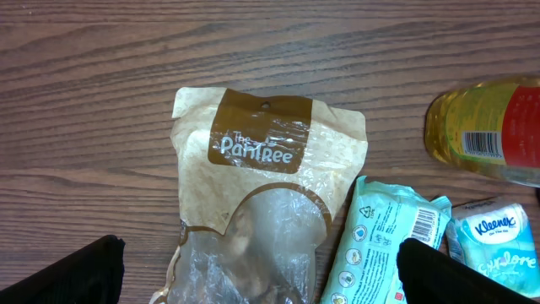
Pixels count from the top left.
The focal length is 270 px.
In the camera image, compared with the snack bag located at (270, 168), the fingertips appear lower.
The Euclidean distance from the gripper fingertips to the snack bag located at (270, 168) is 4.4 inches.
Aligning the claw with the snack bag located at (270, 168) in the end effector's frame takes 0.1 inches to the right and 1.0 inches down.
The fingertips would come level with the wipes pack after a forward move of 3.7 inches.
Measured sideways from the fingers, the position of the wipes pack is 3.6 inches to the right.
